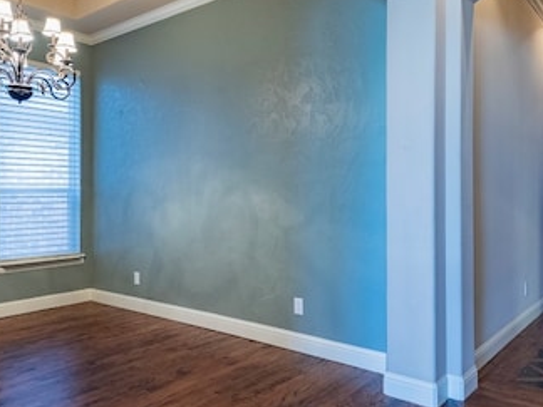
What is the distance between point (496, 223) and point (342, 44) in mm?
1878

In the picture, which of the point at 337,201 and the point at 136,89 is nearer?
the point at 337,201

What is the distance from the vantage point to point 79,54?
542 cm

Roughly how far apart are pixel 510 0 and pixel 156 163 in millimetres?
3521

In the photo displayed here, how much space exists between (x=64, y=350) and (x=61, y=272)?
5.43ft

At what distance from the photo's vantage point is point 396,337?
10.2 feet

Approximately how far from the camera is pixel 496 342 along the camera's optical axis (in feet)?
13.1

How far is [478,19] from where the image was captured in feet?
11.8

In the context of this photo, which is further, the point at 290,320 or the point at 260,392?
the point at 290,320

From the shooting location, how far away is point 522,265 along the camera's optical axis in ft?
15.3

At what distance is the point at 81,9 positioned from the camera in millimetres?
4961

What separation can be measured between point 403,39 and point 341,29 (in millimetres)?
721

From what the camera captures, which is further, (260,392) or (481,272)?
(481,272)

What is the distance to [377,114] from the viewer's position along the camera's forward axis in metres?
3.45

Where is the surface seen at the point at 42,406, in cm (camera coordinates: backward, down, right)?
(-288, 119, -135)

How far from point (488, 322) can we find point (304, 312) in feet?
4.54

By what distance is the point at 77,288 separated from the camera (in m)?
5.48

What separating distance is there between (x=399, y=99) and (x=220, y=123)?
1845 mm

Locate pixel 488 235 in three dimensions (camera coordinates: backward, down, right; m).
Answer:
(-3.86, 0.23, 1.63)

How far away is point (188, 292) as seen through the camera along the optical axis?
468 cm

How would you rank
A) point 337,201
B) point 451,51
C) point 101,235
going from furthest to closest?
1. point 101,235
2. point 337,201
3. point 451,51

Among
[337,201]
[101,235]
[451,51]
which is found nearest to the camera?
[451,51]

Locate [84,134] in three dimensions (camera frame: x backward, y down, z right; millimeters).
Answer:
(-5527, -789, -2142)
